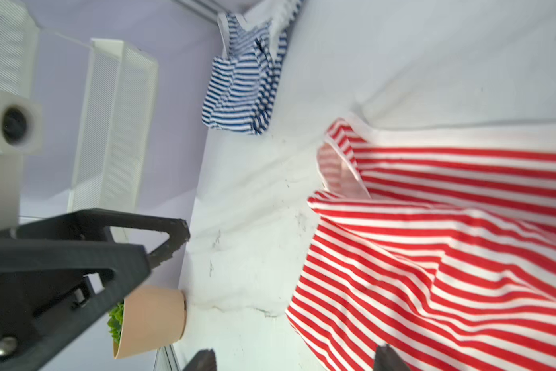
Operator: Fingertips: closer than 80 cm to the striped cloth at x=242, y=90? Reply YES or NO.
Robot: YES
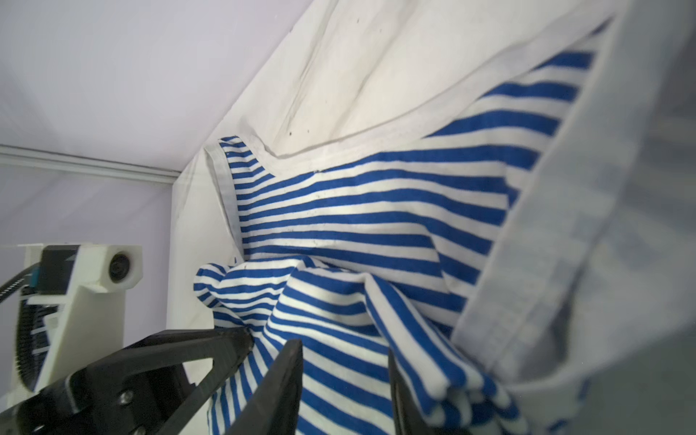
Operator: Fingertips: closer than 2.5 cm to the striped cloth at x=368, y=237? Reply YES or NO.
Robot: NO
